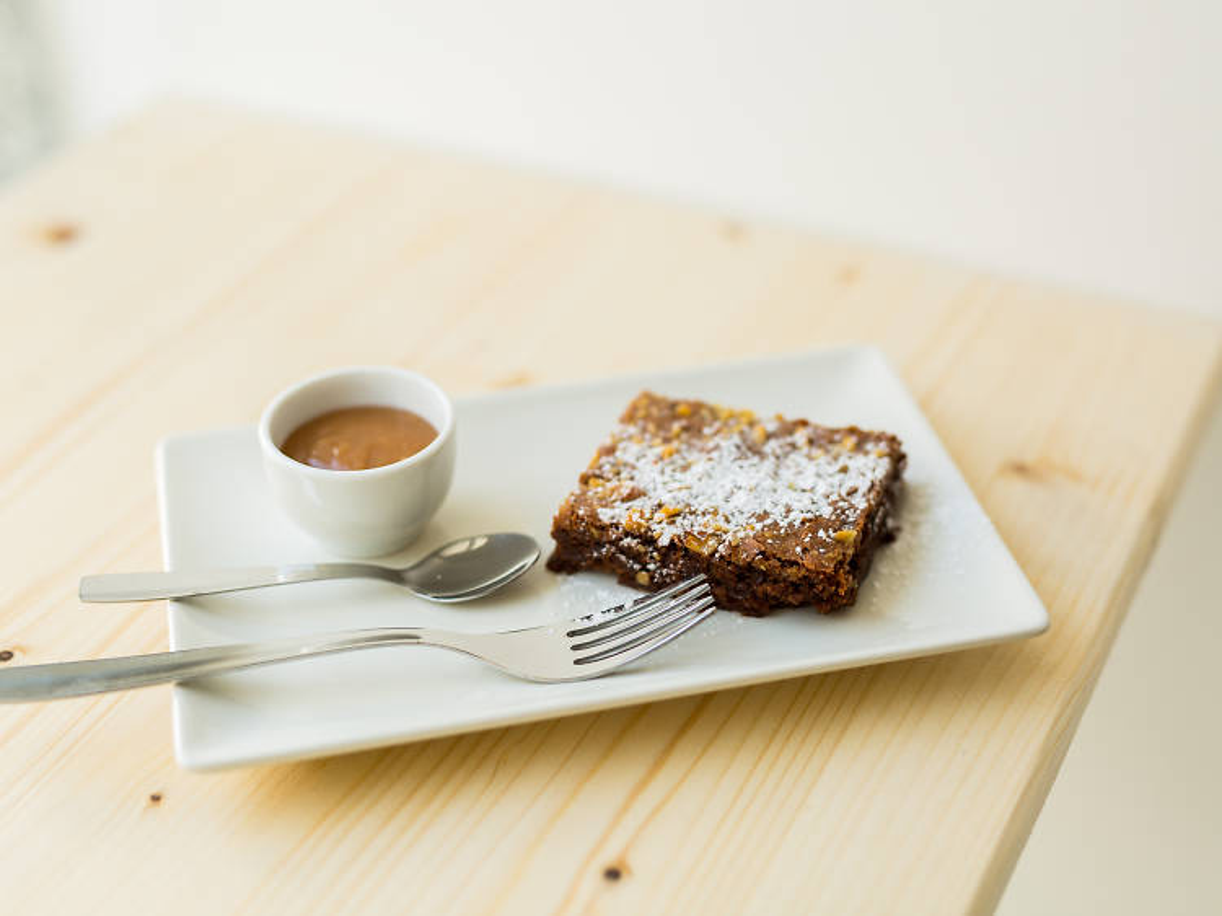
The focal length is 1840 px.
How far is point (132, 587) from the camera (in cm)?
52.2
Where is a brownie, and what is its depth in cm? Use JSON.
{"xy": [734, 506], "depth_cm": 53.7}
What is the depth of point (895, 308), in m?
0.701
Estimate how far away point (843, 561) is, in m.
0.515
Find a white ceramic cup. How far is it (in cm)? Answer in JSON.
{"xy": [370, 489], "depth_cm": 53.3}
